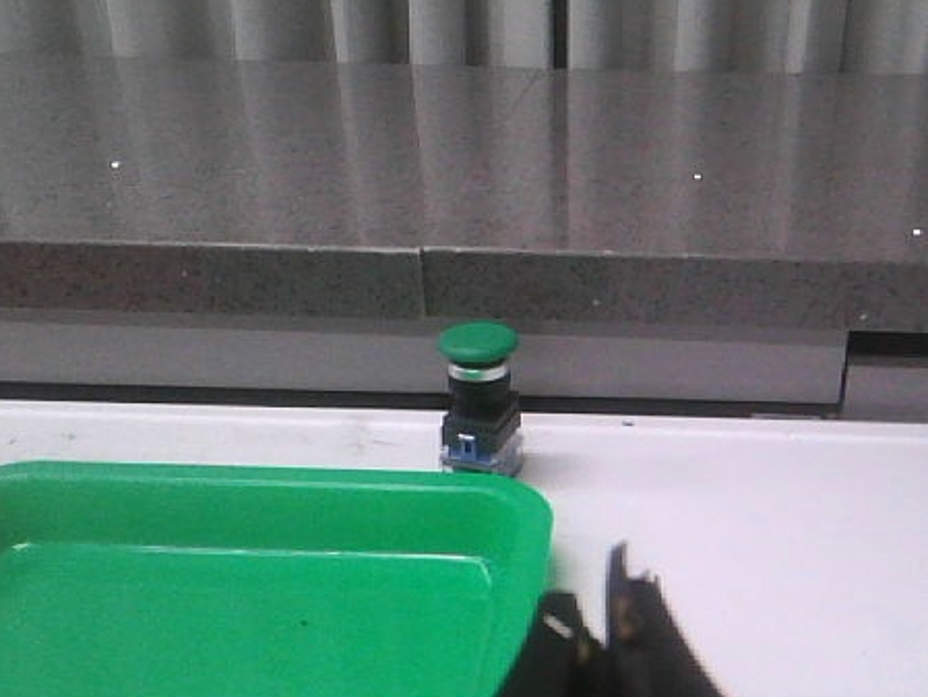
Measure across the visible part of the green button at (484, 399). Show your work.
Actual size ≈ 3.4 cm
Opposite edges: (449, 399), (519, 399)
Apparent size = 519 − 449 = 70 px
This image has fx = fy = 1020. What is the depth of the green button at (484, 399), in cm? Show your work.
Distance = focal length × actual size / apparent size = 1020 × 3.4 / 70 = 49.5 cm
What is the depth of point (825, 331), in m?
0.539
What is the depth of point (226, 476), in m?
0.437
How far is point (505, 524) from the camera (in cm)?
42.4
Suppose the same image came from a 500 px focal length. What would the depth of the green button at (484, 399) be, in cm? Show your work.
Distance = focal length × actual size / apparent size = 500 × 3.4 / 70 = 24.3 cm
